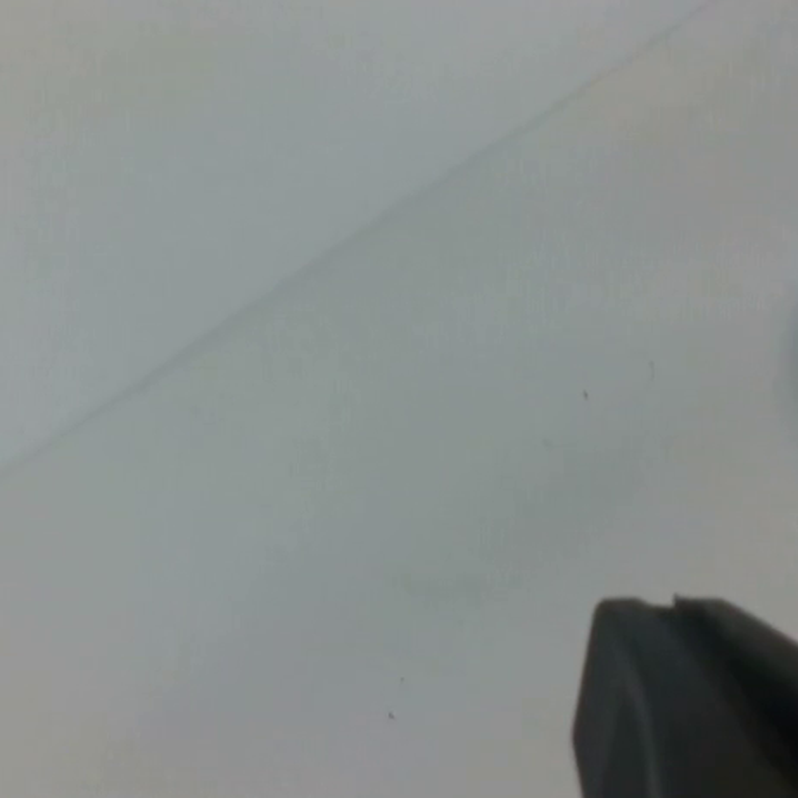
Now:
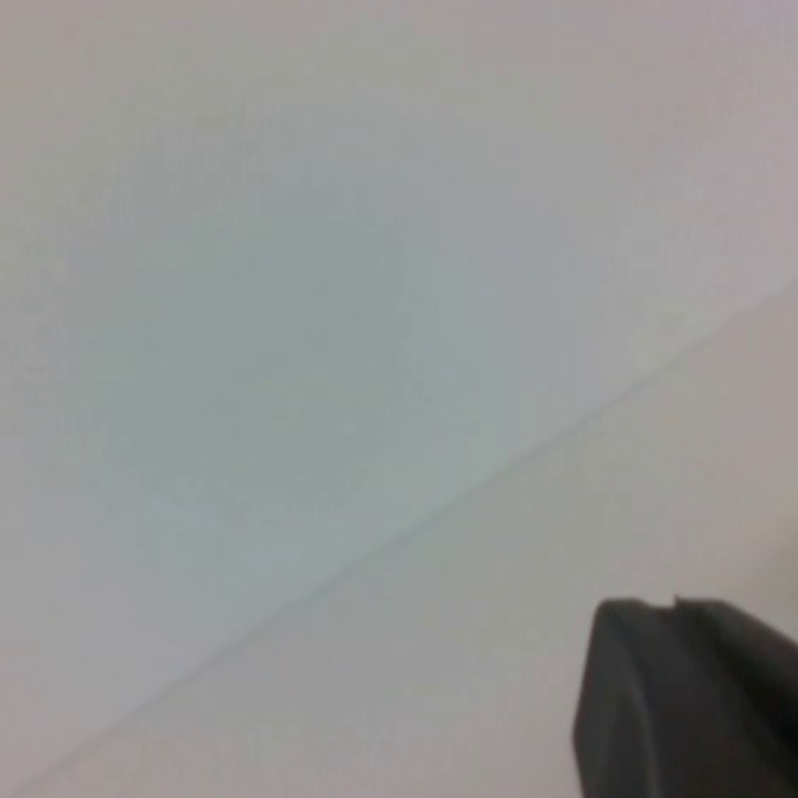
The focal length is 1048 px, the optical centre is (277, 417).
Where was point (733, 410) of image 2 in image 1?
[727, 181]
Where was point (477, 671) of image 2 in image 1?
[446, 440]
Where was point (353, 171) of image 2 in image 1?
out of view
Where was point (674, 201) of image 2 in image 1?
out of view
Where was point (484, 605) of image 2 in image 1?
[456, 375]
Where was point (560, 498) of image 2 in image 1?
[540, 267]
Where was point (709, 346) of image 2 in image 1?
[708, 108]
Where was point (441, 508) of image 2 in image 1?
[416, 272]
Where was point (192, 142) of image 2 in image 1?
out of view
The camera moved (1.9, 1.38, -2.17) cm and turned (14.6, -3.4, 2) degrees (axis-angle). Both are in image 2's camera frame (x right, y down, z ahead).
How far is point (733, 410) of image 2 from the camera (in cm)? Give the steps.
In image 1: (727, 181)
Lens distortion: small
Corrected for the turn = (727, 181) rotated by (-14.6, 3.4, -2) degrees = (786, 433)
Parallax in x = 786 - 733 = 53 px
Pixels from centre = 786 - 277 = 509 px
Depth = (focal length * move right - pixels from centre * move ahead) / parallax = (1048 * 1.9 - 509 * (-2.17)) / 53 = (1991.2 - (-1104.53)) / 53 = 3095.73 / 53 = 58.4 cm
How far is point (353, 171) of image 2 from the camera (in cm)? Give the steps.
In image 1: out of view, so can't triangulate
Depth ~ 50.6 cm
